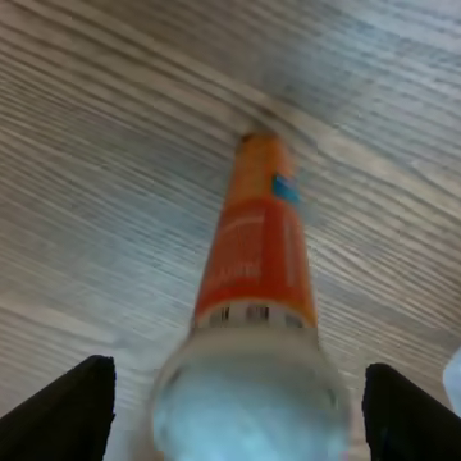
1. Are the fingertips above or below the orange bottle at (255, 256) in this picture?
below
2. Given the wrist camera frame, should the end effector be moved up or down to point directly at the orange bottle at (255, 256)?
up
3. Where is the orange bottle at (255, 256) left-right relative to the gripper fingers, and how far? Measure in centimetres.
right by 0.5 centimetres
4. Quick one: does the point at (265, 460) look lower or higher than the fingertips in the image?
lower
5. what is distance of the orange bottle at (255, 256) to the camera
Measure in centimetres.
9.4 centimetres
